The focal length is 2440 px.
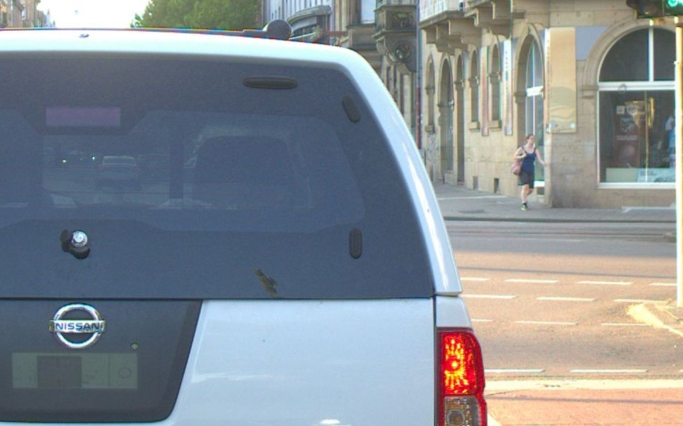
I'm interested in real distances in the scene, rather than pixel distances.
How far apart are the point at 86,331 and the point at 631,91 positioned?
5276cm

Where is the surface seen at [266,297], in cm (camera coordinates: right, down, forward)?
(-15, 18, 505)

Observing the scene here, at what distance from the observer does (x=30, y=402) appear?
16.5 feet

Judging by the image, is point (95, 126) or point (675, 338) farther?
point (675, 338)

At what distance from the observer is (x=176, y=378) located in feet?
16.5

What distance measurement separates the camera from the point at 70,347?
4.81 meters

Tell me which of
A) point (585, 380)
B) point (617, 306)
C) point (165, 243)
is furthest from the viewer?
point (617, 306)

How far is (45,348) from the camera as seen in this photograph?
5.02 m

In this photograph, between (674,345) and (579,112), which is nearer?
(674,345)

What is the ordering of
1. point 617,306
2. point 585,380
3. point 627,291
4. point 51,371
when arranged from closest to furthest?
1. point 51,371
2. point 585,380
3. point 617,306
4. point 627,291

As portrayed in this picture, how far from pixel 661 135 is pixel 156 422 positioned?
155ft

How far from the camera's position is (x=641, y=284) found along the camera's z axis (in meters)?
23.0

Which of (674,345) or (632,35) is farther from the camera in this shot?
(632,35)

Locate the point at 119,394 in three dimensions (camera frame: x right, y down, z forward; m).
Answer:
(-0.46, 0.37, 5.04)

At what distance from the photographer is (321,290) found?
16.6ft

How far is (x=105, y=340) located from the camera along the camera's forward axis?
16.5 feet

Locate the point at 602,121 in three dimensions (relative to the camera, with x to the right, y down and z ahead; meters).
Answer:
(5.47, -1.93, 51.44)

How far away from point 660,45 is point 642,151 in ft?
35.9

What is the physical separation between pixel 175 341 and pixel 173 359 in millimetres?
46

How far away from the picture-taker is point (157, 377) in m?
5.00

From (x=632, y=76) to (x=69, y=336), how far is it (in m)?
57.9

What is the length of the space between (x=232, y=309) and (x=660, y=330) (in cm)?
1362

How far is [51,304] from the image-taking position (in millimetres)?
5052
